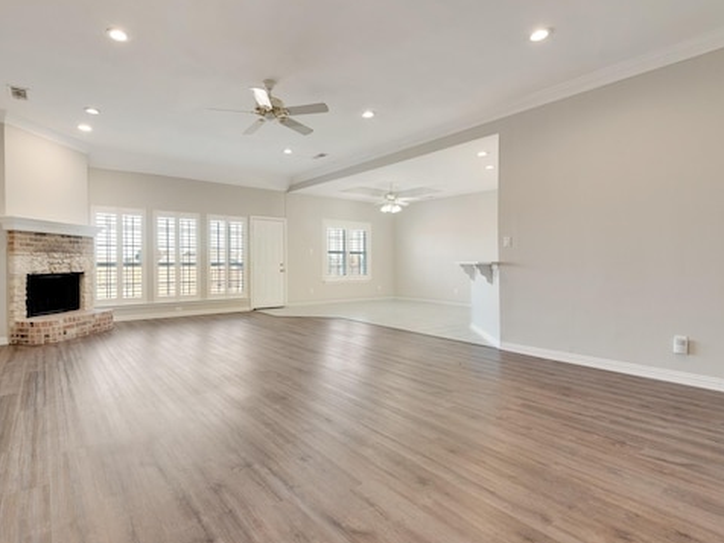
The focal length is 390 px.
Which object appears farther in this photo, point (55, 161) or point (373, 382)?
point (55, 161)

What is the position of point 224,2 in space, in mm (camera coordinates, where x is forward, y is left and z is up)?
(2747, 1051, 2049)

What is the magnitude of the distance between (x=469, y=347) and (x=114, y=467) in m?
4.25

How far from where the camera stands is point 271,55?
353 centimetres

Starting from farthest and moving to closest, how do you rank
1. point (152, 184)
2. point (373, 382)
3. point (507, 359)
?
point (152, 184), point (507, 359), point (373, 382)

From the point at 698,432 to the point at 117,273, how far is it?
7967 mm

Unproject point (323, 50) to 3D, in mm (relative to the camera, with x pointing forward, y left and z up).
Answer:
(3514, 377, 2065)

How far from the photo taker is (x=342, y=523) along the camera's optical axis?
1712 mm

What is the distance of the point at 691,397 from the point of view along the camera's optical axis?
3619mm

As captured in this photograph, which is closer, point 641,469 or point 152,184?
point 641,469

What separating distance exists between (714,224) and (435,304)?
22.9 ft

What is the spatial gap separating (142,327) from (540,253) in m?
6.16

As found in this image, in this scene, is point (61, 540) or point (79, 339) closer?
point (61, 540)

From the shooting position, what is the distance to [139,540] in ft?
4.93

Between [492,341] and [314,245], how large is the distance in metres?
5.63

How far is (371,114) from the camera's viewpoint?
5179 mm

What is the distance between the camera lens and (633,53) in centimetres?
393

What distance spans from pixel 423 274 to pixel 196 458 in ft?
31.2

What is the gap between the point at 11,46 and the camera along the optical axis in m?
3.09

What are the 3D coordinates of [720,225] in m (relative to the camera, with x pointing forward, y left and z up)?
(3.78, -3.07, 0.41)

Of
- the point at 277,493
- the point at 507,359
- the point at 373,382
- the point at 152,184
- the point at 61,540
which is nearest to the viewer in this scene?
the point at 61,540

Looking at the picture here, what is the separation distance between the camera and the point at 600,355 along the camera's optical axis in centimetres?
444

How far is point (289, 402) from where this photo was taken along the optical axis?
10.2 feet
